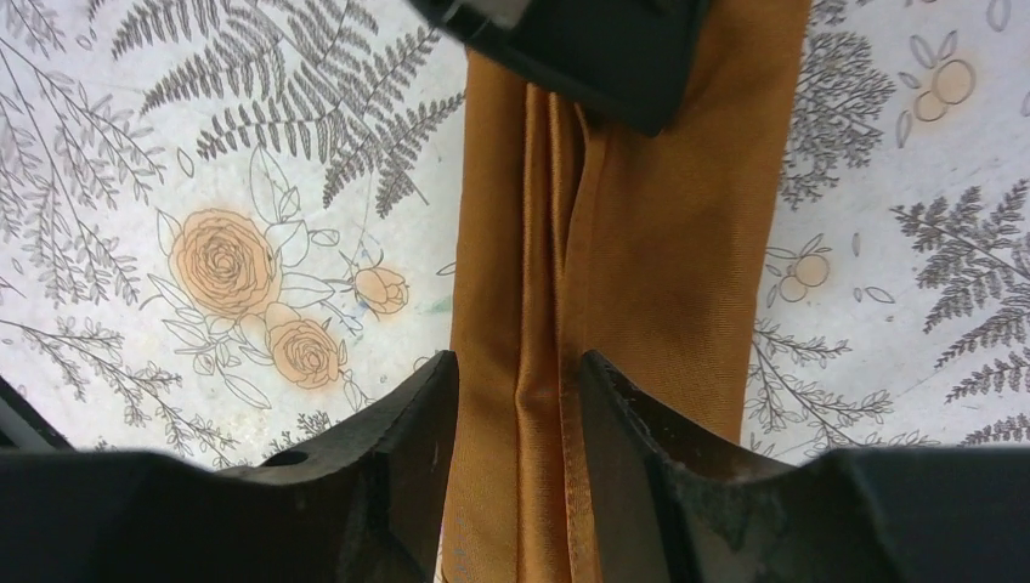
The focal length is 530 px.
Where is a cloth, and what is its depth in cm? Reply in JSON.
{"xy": [612, 221], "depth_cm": 15.7}
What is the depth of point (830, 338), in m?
0.163
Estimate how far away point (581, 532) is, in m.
0.172
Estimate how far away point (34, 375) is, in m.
0.208
